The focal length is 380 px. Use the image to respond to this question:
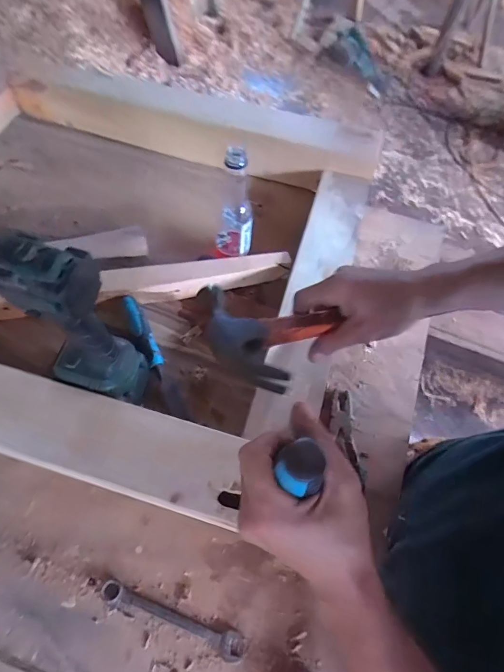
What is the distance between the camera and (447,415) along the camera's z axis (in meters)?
1.460

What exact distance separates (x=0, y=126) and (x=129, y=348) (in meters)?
0.601

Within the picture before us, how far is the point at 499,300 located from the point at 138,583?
0.482 metres

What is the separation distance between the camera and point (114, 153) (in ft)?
2.749

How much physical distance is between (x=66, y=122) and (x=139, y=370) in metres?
0.660

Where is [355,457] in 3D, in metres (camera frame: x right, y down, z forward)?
(0.139, 0.165, 0.509)

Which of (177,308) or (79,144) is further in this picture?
(79,144)

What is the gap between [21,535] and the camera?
1.435 feet

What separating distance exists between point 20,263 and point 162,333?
297mm

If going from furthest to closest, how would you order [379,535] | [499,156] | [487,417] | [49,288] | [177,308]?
[499,156] → [487,417] → [177,308] → [379,535] → [49,288]

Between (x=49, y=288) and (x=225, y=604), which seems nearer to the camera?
(x=49, y=288)

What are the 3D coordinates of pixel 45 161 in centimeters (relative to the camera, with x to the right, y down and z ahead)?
(-42.4, -35.5, 80.4)

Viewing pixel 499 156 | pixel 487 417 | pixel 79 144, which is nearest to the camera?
pixel 79 144

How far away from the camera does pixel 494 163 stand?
2355mm

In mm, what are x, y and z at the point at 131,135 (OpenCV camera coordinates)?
(-255, -418, 833)

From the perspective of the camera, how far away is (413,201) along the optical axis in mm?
2181

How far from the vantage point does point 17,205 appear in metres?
0.732

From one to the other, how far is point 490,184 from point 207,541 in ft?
8.392

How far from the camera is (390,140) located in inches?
96.06

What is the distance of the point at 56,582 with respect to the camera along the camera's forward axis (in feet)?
1.356

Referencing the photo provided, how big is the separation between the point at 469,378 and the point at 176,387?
1.401 metres

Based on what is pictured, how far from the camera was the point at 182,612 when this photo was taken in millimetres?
406
